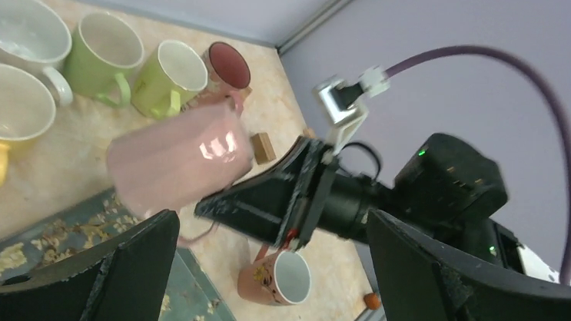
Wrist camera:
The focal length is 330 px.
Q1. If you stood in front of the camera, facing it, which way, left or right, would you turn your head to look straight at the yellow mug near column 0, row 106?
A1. right

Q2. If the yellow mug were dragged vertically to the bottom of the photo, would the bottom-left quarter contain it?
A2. yes

